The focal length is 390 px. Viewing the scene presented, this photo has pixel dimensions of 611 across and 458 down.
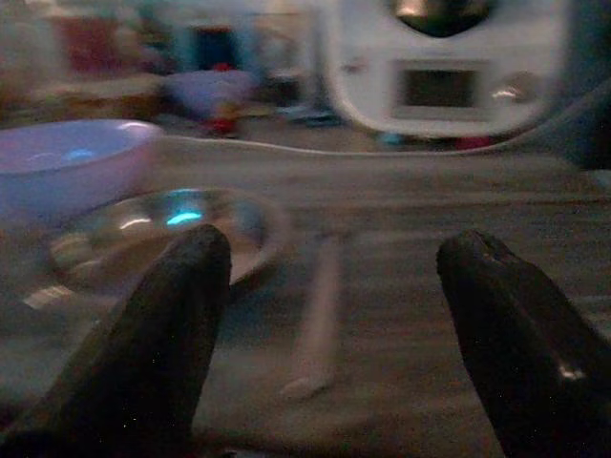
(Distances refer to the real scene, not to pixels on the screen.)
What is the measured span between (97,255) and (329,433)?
0.600 ft

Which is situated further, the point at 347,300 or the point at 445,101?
the point at 445,101

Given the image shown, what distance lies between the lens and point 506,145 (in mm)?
463

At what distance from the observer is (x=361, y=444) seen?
15.0cm

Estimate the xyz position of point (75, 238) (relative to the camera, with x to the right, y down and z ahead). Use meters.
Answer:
(-0.149, 0.009, 0.250)

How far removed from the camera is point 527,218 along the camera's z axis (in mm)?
311

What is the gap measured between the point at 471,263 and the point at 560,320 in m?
0.023

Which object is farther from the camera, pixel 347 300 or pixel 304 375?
pixel 347 300

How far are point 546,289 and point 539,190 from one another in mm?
344

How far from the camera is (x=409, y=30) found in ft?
1.626

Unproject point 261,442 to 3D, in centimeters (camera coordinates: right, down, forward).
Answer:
(-1.8, 8.8, 15.4)

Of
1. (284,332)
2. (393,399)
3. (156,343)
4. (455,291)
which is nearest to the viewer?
(156,343)

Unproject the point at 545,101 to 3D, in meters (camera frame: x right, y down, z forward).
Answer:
(0.279, -0.142, 0.451)

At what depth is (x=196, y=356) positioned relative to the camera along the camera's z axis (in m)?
0.076

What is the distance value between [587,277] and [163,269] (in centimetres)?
26.0

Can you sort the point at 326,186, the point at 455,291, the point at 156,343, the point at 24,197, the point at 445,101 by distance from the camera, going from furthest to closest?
1. the point at 445,101
2. the point at 326,186
3. the point at 24,197
4. the point at 455,291
5. the point at 156,343

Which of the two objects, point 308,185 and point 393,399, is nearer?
point 393,399

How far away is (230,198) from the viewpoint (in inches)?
11.11

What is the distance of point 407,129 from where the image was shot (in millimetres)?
473

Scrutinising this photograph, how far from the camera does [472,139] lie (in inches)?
18.27

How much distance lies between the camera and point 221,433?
15.7 centimetres

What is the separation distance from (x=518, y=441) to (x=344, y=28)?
0.532 meters

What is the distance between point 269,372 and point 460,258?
12.3 cm
